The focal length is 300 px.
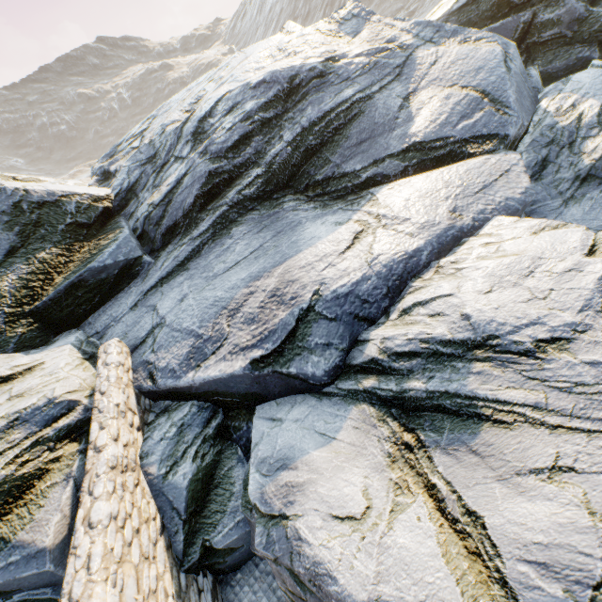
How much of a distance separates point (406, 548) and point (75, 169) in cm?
8980

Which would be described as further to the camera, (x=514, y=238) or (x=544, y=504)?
(x=514, y=238)

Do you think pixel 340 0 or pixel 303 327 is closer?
pixel 303 327

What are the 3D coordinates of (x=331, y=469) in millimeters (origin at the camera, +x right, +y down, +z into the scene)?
(431, 2380, 4242)

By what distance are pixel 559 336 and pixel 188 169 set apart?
979 centimetres

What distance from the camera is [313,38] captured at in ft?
36.5

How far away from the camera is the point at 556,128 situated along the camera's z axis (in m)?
8.24

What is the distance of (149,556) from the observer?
4242mm

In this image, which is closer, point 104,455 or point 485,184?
point 104,455

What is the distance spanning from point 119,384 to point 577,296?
760 cm

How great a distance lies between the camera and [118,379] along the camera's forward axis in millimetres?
6070

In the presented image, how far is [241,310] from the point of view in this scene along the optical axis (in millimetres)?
6285

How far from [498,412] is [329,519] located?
245 centimetres

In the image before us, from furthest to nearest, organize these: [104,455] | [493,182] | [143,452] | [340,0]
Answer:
[340,0], [493,182], [143,452], [104,455]

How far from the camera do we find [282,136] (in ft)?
30.1

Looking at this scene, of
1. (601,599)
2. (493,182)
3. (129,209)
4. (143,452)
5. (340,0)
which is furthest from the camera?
(340,0)

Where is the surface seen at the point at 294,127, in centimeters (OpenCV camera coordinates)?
(-18, -525, 910)

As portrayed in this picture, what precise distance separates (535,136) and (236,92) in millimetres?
9289

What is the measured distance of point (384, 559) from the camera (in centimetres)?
326

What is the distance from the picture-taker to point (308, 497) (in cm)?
409

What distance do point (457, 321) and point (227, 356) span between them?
157 inches

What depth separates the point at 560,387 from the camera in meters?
3.34

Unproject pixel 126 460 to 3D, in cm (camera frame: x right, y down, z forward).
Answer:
(-289, 264, 498)
